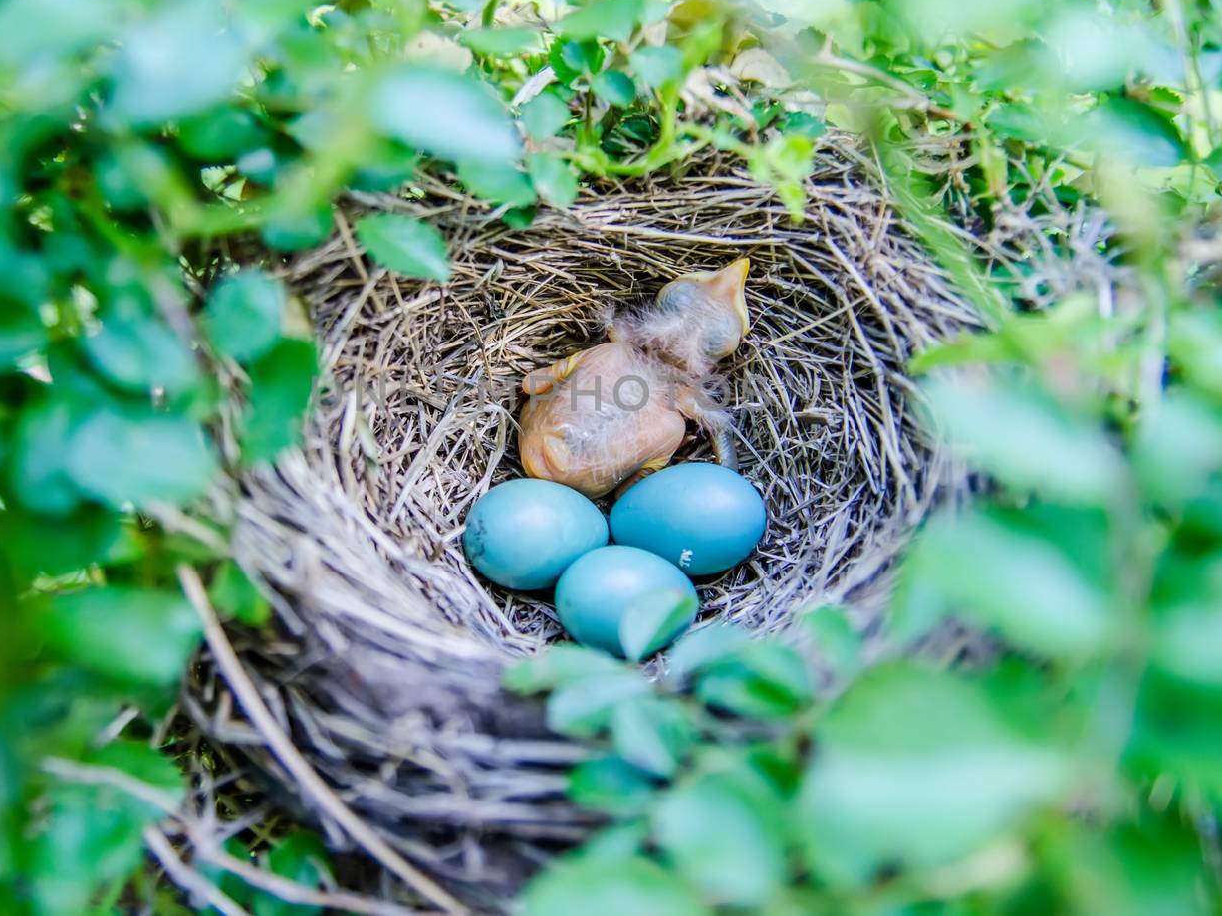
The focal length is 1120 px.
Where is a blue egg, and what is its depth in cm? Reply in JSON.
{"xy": [692, 516], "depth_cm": 19.5}
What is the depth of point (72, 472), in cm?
10.6
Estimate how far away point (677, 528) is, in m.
0.20
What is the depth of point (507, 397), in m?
0.22
